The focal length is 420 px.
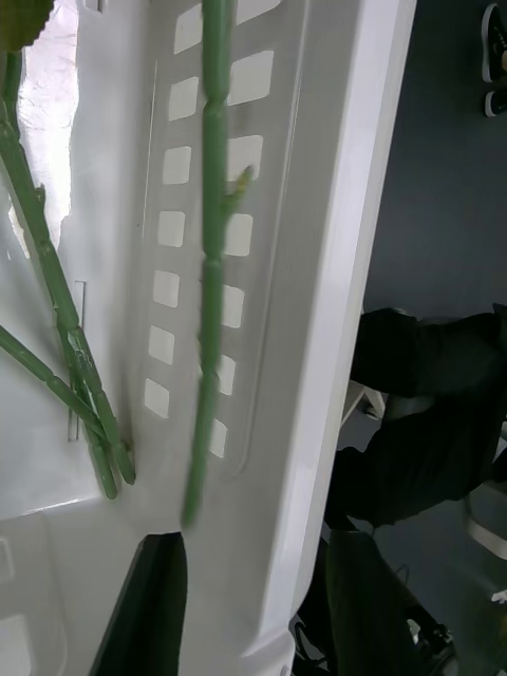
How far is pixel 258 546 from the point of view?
0.446 ft

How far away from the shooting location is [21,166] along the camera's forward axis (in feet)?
0.473

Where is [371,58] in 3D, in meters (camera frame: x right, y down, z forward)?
(0.032, -0.074, 0.108)

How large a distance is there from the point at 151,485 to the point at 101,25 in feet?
0.621

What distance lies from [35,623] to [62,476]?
0.191 feet

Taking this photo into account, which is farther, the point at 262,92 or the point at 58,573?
the point at 58,573

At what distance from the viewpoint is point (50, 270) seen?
158 mm

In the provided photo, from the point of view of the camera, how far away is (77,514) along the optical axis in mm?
192

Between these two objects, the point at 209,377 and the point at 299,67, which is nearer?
the point at 299,67

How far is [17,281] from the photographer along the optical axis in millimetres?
158

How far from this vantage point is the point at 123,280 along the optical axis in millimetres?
179

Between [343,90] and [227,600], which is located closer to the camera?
[343,90]

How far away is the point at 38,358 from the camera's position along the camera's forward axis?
17.0 cm

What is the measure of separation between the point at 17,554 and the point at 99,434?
56 mm

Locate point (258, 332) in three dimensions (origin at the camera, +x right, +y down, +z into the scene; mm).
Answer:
(3, -2, 134)

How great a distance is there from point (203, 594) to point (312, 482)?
0.064 metres

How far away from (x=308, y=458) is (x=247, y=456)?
0.069 ft

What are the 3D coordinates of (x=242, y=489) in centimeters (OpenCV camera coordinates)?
(-0.2, 5.1, 14.1)

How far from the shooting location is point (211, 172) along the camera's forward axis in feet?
0.465

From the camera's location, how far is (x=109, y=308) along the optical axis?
18.1 centimetres

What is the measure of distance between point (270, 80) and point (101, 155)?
0.255ft
